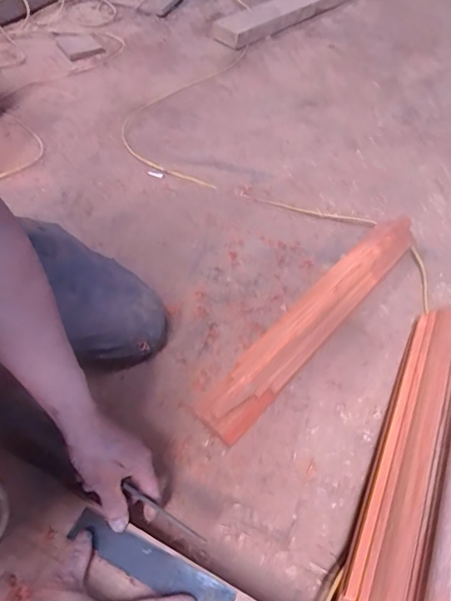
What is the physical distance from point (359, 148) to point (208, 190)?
15.36 inches

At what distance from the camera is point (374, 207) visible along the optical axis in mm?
971

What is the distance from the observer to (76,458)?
1.668 ft

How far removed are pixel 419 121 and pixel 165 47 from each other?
0.74 meters

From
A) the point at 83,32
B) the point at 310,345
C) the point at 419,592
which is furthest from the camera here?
the point at 83,32

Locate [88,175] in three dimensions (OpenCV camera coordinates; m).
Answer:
(-0.290, -0.265, 0.986)

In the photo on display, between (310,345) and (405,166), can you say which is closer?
(310,345)

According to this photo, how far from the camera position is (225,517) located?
1.959 ft

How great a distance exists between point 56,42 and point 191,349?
3.412 ft

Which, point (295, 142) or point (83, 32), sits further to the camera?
point (83, 32)

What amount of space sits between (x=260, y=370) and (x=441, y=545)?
0.29m

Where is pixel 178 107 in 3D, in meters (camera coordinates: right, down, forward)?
(-0.116, -0.474, 1.147)

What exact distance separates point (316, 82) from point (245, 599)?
118.8cm

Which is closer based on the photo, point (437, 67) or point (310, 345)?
point (310, 345)

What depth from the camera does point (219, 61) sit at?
1283 mm

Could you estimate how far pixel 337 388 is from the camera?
0.71m

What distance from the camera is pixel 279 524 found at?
0.60 metres

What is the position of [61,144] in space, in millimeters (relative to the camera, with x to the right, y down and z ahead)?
(-367, -348, 1040)

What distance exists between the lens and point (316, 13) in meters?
1.48

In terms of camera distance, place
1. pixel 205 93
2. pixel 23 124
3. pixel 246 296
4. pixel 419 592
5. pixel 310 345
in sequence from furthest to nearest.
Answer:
1. pixel 205 93
2. pixel 23 124
3. pixel 246 296
4. pixel 310 345
5. pixel 419 592

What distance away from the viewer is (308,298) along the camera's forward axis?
2.404 feet

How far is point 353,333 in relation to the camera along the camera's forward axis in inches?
30.42

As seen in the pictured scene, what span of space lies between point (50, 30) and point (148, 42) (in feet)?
0.91
